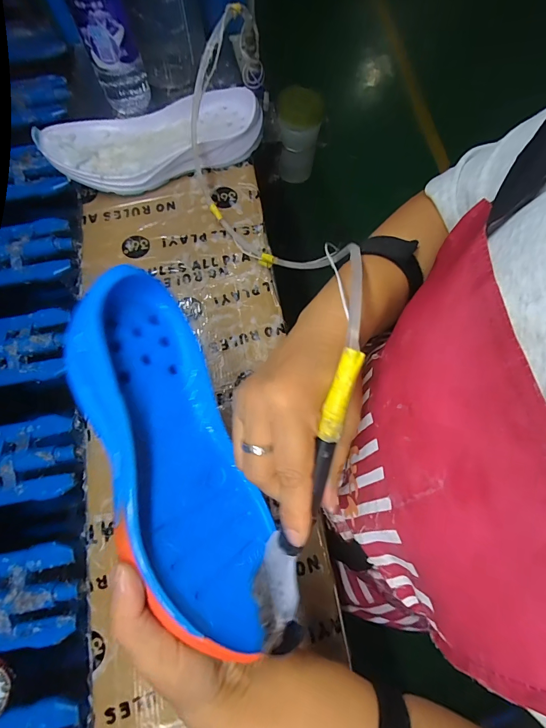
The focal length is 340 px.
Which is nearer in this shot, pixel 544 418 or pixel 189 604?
pixel 544 418

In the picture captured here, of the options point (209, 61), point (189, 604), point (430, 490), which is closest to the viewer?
point (430, 490)

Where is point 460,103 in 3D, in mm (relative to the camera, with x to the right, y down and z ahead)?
(637, -885, 1169)

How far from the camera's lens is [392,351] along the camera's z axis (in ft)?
0.67

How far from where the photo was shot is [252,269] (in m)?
0.43

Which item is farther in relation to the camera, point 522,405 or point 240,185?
point 240,185

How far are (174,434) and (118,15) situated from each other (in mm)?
496

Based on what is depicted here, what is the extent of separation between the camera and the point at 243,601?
0.21m

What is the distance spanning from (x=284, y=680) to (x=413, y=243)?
304 mm

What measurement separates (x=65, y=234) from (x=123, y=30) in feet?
0.84

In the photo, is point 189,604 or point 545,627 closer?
point 545,627

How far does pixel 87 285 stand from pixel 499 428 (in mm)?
442

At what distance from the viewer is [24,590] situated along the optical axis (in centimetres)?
35.8

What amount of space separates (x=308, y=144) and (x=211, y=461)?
0.62 m

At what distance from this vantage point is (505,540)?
135mm

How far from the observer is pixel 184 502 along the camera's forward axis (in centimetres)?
21.7

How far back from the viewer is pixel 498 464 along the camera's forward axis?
142 millimetres

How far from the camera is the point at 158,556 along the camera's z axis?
19.3 cm

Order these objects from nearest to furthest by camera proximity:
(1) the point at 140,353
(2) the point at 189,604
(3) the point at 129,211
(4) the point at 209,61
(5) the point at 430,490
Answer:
(5) the point at 430,490
(2) the point at 189,604
(1) the point at 140,353
(4) the point at 209,61
(3) the point at 129,211

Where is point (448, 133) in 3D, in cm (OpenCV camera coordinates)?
(67.9, -89.1, 133.0)

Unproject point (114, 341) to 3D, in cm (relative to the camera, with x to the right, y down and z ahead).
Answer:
(-10.2, -1.5, 22.1)

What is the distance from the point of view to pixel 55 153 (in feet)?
1.39

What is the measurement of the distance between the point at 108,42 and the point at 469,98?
4.058 ft
